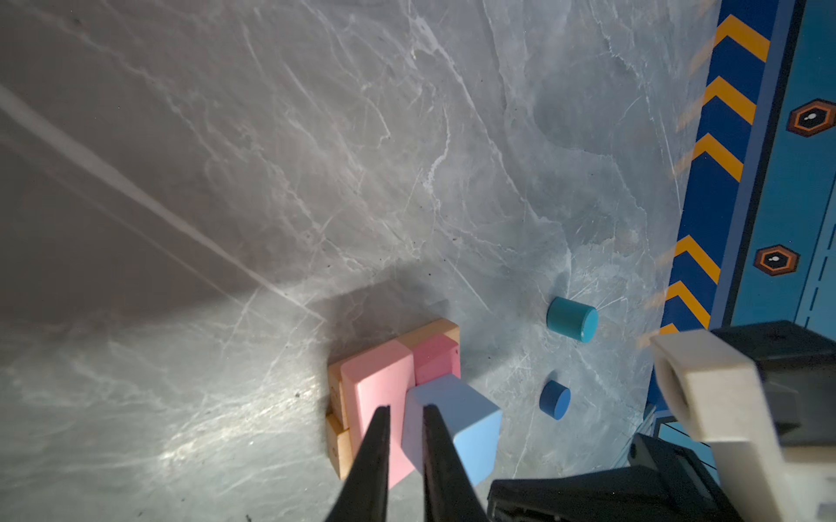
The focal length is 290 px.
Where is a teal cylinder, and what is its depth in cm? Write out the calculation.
Pixel: (570, 316)
Edges: (566, 335), (578, 302)
Span in the image = √((578 − 566)² + (335 − 302)²) = 35 px
True span ≈ 2.8 cm
Distance = focal length × true span / span in the image = 290 × 2.8 / 35 = 23.2 cm
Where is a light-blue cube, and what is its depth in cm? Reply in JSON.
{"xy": [471, 416], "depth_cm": 11.8}
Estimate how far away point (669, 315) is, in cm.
57.7
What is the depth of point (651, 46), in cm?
29.8
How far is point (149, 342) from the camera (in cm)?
9.9
